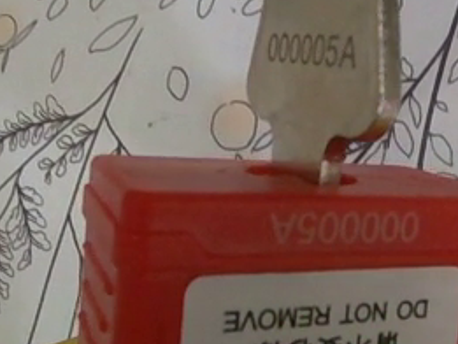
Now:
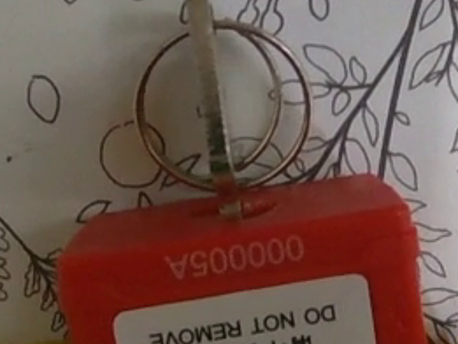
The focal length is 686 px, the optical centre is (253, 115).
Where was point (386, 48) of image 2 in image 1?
[430, 51]
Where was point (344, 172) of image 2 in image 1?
[392, 149]
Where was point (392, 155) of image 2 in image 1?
[432, 135]
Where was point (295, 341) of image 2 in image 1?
moved
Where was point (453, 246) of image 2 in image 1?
out of view
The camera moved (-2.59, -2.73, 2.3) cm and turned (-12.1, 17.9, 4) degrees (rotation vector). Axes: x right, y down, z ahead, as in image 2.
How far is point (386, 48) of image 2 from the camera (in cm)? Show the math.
In image 1: (430, 51)
Lens distortion: small
With the camera's turn undone = (430, 51) rotated by (12.1, -17.9, -4) degrees = (204, -102)
Disparity in x = 204 - 386 = -182 px
Pixels from centre = 204 - 253 = -49 px
Depth = (focal length * move right - pixels from centre * move ahead) / disparity = (686 * (-2.59) - (-49) * 2.3) / (-182) = (-1776.74 - (-112.7)) / (-182) = -1664.04 / (-182) = 9.1 cm
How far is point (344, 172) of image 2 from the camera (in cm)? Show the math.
In image 1: (392, 149)
Lens distortion: small
With the camera's turn undone = (392, 149) rotated by (12.1, -17.9, -4) degrees = (172, 0)
Disparity in x = 172 - 344 = -172 px
Pixels from centre = 172 - 253 = -81 px
Depth = (focal length * move right - pixels from centre * move ahead) / disparity = (686 * (-2.59) - (-81) * 2.3) / (-172) = (-1776.74 - (-186.3)) / (-172) = -1590.44 / (-172) = 9.2 cm
